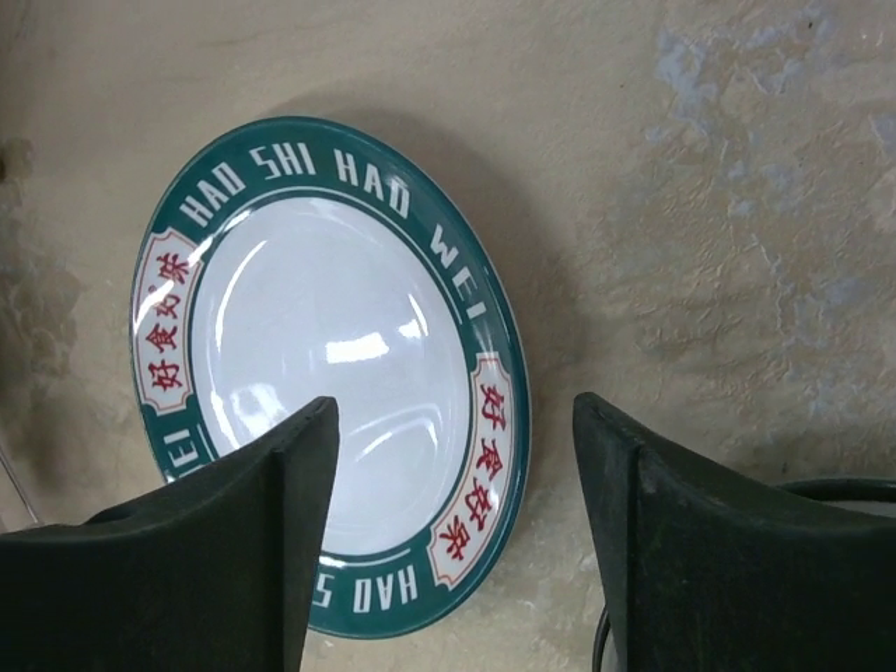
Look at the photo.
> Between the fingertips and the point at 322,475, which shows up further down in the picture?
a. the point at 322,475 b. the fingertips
a
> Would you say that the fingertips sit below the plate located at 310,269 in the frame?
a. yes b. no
a
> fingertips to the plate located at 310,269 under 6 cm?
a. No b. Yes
a
